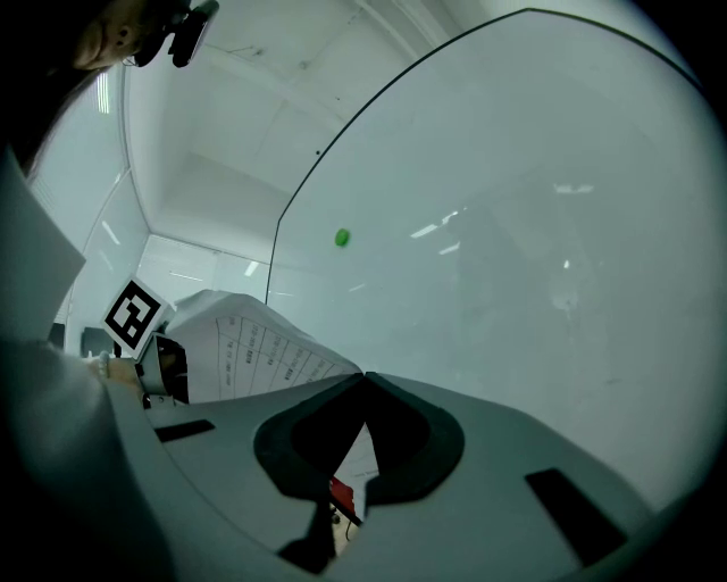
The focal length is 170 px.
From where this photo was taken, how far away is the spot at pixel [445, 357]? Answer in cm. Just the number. 12.5
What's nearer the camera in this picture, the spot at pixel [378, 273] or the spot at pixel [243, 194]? spot at pixel [378, 273]
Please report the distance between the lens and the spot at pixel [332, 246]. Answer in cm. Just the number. 30.2
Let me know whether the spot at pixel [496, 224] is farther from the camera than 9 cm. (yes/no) Yes.
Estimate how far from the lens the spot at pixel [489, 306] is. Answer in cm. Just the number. 10.8
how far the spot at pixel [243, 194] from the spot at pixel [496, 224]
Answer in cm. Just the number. 353.6
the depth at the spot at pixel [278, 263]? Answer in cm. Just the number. 61.0
